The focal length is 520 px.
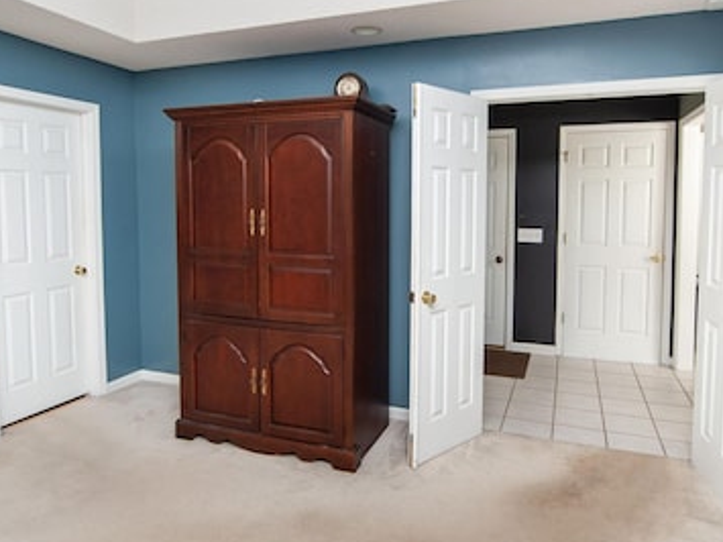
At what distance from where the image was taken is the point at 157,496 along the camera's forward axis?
104 inches

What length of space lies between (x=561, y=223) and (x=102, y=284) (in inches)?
150

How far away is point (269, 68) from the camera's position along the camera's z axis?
357 centimetres

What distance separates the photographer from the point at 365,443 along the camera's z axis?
3.03 m

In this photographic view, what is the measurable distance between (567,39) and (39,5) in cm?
285

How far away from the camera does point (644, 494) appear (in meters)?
2.59

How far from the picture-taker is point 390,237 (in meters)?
3.31

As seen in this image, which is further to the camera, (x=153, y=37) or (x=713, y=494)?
(x=153, y=37)

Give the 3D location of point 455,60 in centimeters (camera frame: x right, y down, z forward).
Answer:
(59, -133, 310)

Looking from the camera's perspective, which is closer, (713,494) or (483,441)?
(713,494)

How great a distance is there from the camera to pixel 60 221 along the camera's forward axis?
140 inches

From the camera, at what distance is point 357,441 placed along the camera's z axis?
291 centimetres

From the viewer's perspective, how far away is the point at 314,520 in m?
2.43

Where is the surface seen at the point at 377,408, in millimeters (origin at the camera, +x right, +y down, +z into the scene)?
(106, 821, 3258)

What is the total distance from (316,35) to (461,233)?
1.50m

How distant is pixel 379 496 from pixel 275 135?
1914mm

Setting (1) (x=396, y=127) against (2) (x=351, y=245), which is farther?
(1) (x=396, y=127)

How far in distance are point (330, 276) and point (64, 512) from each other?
5.36 feet

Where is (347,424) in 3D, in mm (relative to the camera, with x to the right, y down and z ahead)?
(-71, 806, 2864)

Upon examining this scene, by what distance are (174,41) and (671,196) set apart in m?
4.02

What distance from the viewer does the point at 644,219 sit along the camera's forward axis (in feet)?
14.3
